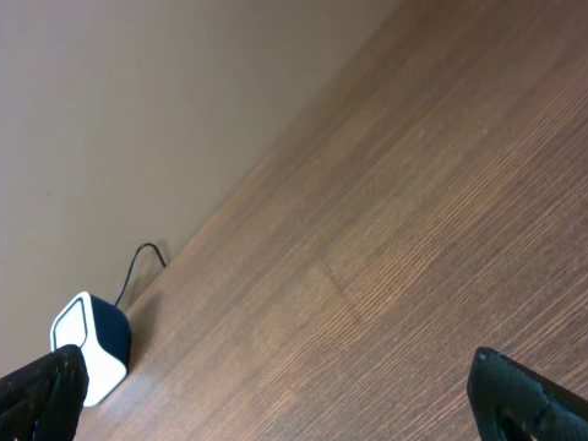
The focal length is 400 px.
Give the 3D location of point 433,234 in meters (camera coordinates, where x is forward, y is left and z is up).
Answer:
(0.291, -0.100, -0.010)

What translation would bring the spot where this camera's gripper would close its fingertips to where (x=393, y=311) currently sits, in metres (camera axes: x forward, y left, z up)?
(0.179, -0.072, -0.028)

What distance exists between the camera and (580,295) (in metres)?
0.20

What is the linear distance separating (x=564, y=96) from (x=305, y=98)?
1.249 feet

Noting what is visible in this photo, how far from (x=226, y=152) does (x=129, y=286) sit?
0.27 m

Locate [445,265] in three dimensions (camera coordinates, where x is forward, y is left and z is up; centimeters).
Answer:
(26.9, -10.0, -3.0)

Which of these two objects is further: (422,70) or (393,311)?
(422,70)

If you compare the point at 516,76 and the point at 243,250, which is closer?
the point at 516,76

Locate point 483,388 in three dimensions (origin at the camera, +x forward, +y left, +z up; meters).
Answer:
(0.090, -0.042, -0.038)

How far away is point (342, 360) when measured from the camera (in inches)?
10.98

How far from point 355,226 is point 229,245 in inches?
8.14

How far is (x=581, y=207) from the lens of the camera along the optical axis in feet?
0.75

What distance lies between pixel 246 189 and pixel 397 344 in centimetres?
37.1

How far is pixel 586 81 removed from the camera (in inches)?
10.96

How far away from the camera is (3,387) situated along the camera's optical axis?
0.223ft

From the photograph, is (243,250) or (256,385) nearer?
(256,385)

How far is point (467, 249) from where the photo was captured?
26.4 centimetres

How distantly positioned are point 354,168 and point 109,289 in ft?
1.46

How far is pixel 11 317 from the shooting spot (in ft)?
1.94

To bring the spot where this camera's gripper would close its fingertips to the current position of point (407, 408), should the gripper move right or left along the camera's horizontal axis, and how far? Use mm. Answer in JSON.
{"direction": "right", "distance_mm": 68}

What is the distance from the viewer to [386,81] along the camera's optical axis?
0.48m

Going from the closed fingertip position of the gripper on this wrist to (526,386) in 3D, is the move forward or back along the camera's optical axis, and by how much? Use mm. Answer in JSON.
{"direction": "back", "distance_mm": 20}

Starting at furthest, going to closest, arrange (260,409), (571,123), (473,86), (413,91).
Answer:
(413,91), (473,86), (260,409), (571,123)

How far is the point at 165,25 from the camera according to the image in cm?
51.8

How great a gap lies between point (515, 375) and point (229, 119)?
556 millimetres

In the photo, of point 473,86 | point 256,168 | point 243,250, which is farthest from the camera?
point 256,168

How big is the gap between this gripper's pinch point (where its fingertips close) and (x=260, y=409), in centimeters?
23.8
